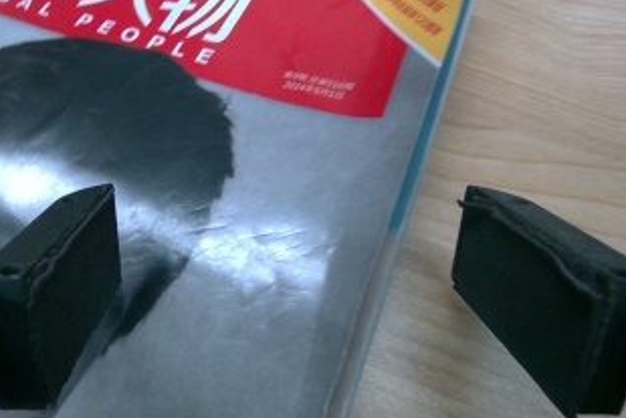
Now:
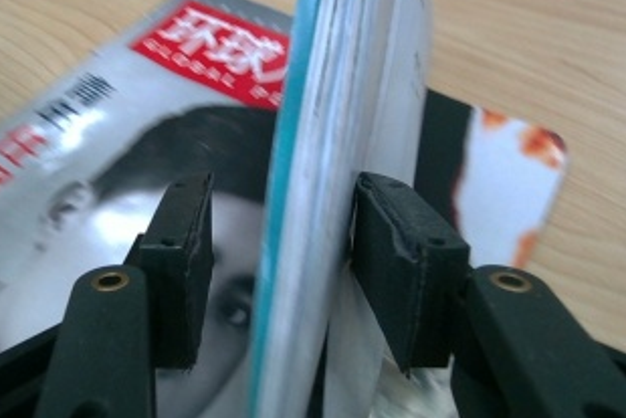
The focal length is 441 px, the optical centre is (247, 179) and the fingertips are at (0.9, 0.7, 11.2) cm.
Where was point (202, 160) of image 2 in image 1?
[10, 114]
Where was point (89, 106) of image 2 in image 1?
out of view
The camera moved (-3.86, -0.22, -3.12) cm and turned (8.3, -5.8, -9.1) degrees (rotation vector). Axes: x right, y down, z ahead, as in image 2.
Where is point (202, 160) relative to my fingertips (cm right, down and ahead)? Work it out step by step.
Same point in image 1: (10, 114)
Lens distortion: small
With the camera's turn undone = (10, 114) rotated by (-8.3, 5.8, 9.1) degrees = (75, 149)
Disparity in x = 75 - 202 = -127 px
Pixels from centre = 75 - 247 = -172 px
Depth = (focal length * move right - pixels from centre * move ahead) / disparity = (441 * (-3.86) - (-172) * (-3.12)) / (-127) = (-1702.26 - 536.64) / (-127) = -2238.9 / (-127) = 17.6 cm
Right of the camera = (x - centre x) * depth / focal length = (202 - 247) * 17.6 / 441 = -1.8 cm
Down from the camera = (y - centre y) * depth / focal length = (160 - 179) * 17.6 / 441 = -0.8 cm
From the fingertips = (right, down, depth) - fingertips = (-1.8, -0.8, 17.6) - (0.9, 0.7, 11.2) = (-2.7, -1.5, 6.4) cm
If I closed now, would that point be between the fingertips? no
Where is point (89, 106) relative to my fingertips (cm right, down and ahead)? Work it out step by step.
Same point in image 1: out of view, so can't triangulate
Depth by eye ≈ 19.6 cm
Right of the camera = (x - centre x) * depth / focal length = (89 - 247) * 19.6 / 441 = -7.0 cm
Down from the camera = (y - centre y) * depth / focal length = (106 - 179) * 19.6 / 441 = -3.2 cm
From the fingertips = (right, down, depth) - fingertips = (-7.0, -3.2, 19.6) - (0.9, 0.7, 11.2) = (-7.9, -3.9, 8.4) cm
If I closed now, would that point be between the fingertips? no
